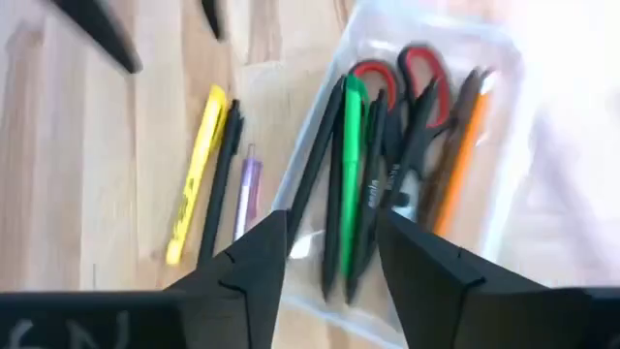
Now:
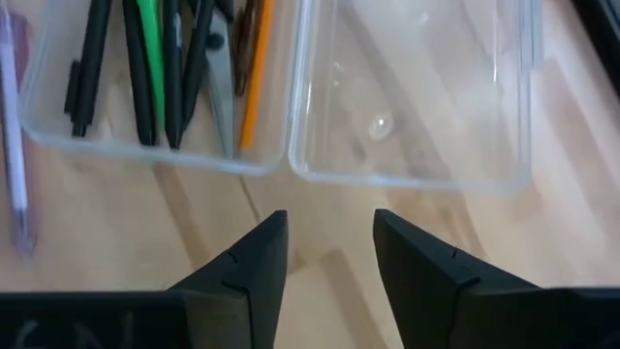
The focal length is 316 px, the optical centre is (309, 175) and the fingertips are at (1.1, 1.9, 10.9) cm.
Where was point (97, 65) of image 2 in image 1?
[299, 217]
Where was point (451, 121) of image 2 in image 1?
out of view
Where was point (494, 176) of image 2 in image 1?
out of view
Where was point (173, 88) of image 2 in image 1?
[360, 238]
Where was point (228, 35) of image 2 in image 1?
[417, 198]
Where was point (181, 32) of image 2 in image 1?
[375, 194]
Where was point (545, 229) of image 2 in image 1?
out of view
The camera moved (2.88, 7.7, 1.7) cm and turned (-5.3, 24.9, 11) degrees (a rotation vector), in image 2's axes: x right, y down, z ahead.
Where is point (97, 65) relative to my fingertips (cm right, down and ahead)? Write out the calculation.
In image 1: (299, 217)
Lens distortion: small
Without the rotation = (299, 217) rotated by (5.3, -24.9, -11) degrees = (158, 206)
Shift in y = 206 - 65 = 141 px
Pixels from centre = 206 - 175 = 31 px
Depth = (focal length × move down - pixels from centre × move ahead) / shift = (316 × 7.7 - 31 × 1.7) / 141 = (2433.2 - 52.7) / 141 = 2380.5 / 141 = 16.9 cm
Right of the camera ≈ -11.5 cm
Down from the camera ≈ -6.0 cm
Offset = (right, down, depth) - fingertips = (-11.5, -6.0, 16.9) - (1.1, 1.9, 10.9) = (-12.6, -7.9, 6.0) cm
Between the fingers? no
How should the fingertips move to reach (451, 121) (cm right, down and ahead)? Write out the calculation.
In image 1: out of view, so can't triangulate
Depth by eye ≈ 24.7 cm
Right of the camera = (x - centre x) × depth / focal length = (451 - 309) × 24.7 / 316 = 11.1 cm
Down from the camera = (y - centre y) × depth / focal length = (121 - 175) × 24.7 / 316 = -4.2 cm
Offset = (right, down, depth) - fingertips = (11.1, -4.2, 24.7) - (1.1, 1.9, 10.9) = (10.0, -6.1, 13.8) cm
Between the fingers? no
